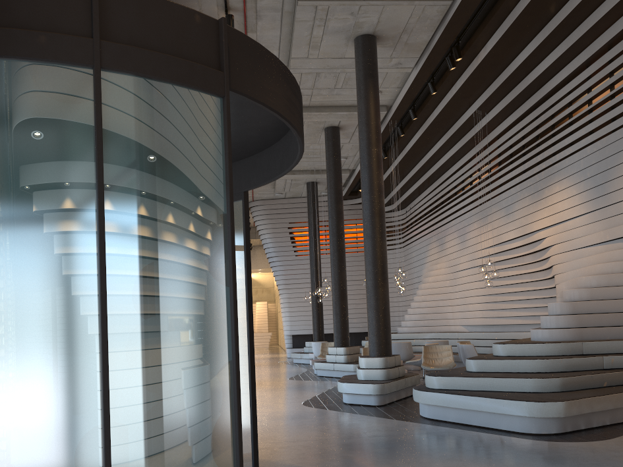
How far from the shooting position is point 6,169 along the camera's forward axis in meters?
2.32

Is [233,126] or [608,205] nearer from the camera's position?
[233,126]

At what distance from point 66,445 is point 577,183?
951 centimetres

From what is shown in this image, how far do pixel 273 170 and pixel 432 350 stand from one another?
769 cm

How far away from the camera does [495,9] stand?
9.45 metres

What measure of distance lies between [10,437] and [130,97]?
148cm

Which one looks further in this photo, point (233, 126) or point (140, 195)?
point (233, 126)

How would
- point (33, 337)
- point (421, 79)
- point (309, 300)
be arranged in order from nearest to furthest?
point (33, 337) < point (421, 79) < point (309, 300)

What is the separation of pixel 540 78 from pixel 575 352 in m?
5.35

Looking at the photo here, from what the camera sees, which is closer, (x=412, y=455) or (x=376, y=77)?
(x=412, y=455)

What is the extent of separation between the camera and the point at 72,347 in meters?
2.29

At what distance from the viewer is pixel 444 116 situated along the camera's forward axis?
13.3m

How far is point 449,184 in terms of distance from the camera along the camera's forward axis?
1664 cm

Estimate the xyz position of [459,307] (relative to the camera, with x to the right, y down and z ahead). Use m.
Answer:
(3.94, 1.99, 15.43)

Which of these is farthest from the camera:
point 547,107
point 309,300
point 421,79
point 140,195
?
point 309,300

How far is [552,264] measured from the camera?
35.2 feet

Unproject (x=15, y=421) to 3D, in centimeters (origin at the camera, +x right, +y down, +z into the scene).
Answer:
(-115, 73, 217)

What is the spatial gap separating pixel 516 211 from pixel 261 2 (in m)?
6.48

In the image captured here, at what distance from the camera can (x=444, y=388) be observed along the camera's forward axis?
722 cm

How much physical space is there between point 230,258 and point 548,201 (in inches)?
366

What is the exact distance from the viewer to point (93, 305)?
2347mm

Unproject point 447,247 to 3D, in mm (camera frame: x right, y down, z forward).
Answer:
(3807, 415, 16338)

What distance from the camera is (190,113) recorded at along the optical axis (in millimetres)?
2737
